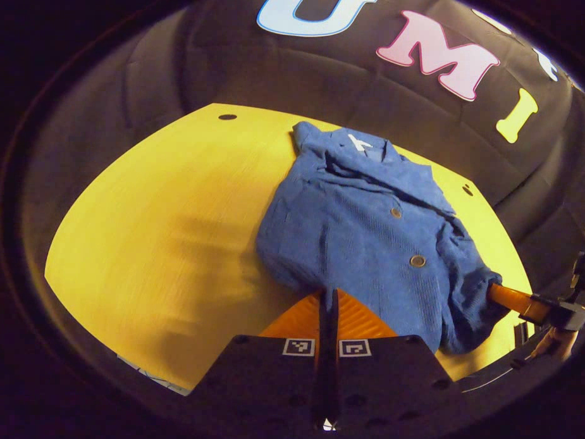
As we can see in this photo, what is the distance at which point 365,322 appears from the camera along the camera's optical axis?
0.314 ft

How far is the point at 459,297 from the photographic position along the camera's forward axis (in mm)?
189

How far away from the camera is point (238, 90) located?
521 millimetres

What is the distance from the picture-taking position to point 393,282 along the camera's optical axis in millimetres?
204

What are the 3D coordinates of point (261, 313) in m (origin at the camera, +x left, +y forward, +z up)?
(0.034, 0.179, -0.105)

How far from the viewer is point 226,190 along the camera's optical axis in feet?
0.978

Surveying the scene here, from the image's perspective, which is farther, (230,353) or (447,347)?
(447,347)

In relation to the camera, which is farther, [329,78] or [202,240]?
[329,78]

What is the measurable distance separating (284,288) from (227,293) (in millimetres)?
61

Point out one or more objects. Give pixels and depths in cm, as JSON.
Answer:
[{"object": "yellow wooden table", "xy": [164, 229], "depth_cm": 23.1}, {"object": "blue corduroy jacket", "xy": [367, 243], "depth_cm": 24.3}]

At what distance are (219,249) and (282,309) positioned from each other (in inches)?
4.11

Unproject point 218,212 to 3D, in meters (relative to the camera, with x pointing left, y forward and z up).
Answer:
(0.103, 0.265, 0.011)

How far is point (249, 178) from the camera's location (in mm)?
324

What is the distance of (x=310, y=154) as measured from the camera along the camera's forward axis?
0.368 meters

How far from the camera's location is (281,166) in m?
0.361

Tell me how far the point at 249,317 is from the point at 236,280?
0.047m

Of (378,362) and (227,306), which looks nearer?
(378,362)

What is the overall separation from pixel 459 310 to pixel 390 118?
24.17 inches
